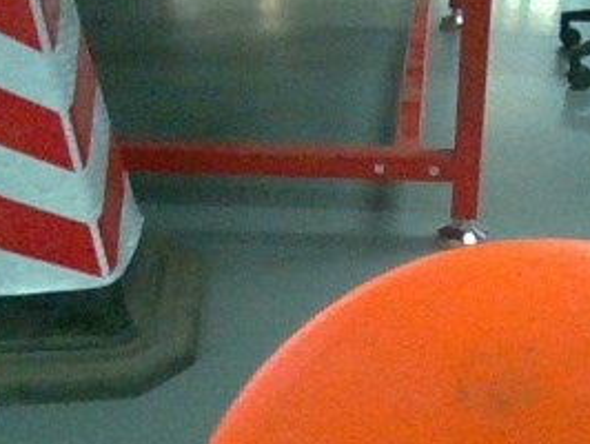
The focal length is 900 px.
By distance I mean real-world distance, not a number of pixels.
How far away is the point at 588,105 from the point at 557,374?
2.01 metres

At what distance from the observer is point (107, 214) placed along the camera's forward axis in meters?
1.11

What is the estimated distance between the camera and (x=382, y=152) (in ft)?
4.43

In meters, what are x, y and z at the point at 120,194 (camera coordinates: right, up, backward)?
(-0.218, 0.033, -1.184)

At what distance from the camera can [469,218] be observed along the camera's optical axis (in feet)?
4.50

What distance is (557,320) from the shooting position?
0.236ft

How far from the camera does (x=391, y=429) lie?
72 mm

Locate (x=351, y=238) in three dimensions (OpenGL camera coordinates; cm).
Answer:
(9.0, -2.7, -141.7)

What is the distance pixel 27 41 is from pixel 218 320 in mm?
420

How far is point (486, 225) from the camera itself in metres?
1.44

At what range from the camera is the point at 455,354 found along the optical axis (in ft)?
0.24

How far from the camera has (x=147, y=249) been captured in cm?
128.0

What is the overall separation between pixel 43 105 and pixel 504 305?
101.3 cm

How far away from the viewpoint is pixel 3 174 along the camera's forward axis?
3.466 feet

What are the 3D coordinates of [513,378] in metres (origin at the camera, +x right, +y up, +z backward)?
(0.018, -0.013, -0.071)
